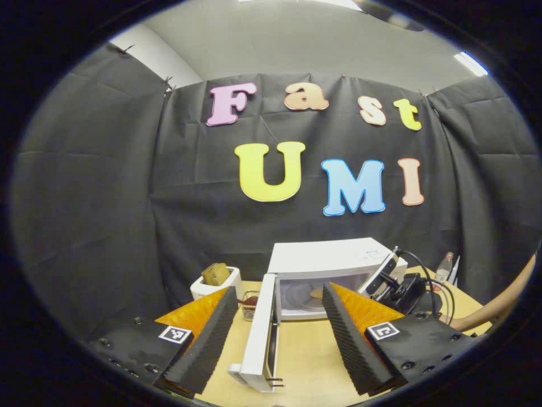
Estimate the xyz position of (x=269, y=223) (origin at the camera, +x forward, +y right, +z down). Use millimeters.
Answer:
(852, -10, 108)

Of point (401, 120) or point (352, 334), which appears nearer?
point (352, 334)

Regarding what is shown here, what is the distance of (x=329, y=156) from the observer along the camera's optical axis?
86.1 centimetres

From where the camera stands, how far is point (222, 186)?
2.777 feet

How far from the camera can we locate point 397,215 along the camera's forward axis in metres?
0.84

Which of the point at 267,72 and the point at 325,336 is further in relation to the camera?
the point at 267,72

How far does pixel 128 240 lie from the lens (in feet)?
2.02

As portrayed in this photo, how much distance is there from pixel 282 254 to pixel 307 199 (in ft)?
1.23

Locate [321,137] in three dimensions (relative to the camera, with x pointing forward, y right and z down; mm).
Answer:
(860, 261, -393)

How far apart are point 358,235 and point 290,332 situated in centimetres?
64.5

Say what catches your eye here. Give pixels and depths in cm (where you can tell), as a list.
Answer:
- small dish [249,309]: 51.0 cm
- wooden table [306,350]
- bottle [444,268]
- white toaster [201,289]: 49.7 cm
- white microwave [323,262]: 50.1 cm

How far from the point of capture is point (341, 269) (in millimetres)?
437

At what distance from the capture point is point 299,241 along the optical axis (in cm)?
85.6

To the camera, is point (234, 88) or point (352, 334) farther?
point (234, 88)

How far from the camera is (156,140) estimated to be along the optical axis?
0.82 metres

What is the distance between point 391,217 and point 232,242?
0.87 metres

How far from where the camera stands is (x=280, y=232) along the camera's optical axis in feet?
2.80

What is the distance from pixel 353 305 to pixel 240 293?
680 millimetres
